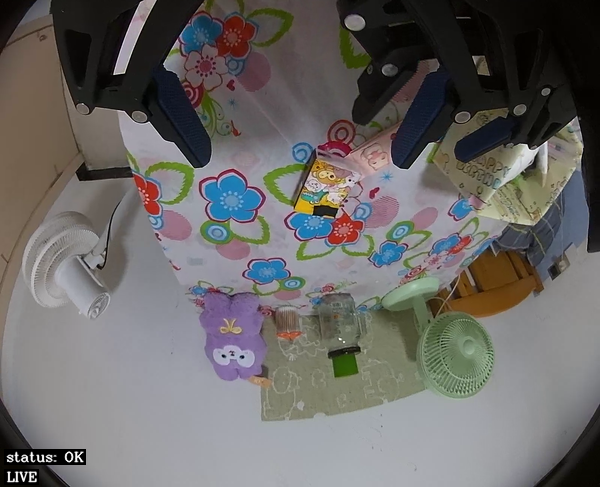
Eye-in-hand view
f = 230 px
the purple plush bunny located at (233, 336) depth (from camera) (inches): 16
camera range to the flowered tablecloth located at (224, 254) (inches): 14
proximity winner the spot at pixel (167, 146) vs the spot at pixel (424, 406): spot at pixel (167, 146)
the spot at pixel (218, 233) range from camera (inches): 12
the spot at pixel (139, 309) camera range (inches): 20
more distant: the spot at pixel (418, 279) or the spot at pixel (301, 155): spot at pixel (418, 279)
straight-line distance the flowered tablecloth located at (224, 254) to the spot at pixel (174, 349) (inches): 14
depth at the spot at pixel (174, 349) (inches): 18
